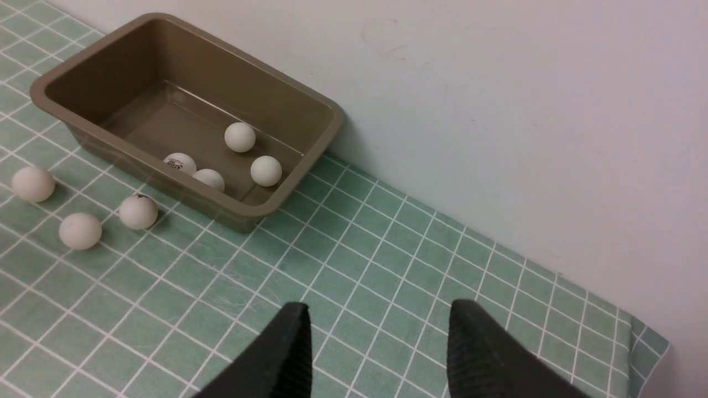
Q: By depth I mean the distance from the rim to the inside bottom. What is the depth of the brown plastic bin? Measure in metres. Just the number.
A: 0.093
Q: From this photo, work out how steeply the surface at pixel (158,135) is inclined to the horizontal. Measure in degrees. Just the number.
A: 1
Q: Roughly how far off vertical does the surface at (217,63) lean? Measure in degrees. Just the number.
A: 6
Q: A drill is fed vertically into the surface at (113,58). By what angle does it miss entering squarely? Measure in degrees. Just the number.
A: 80
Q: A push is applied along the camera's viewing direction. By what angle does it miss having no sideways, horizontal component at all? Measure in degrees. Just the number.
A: 41
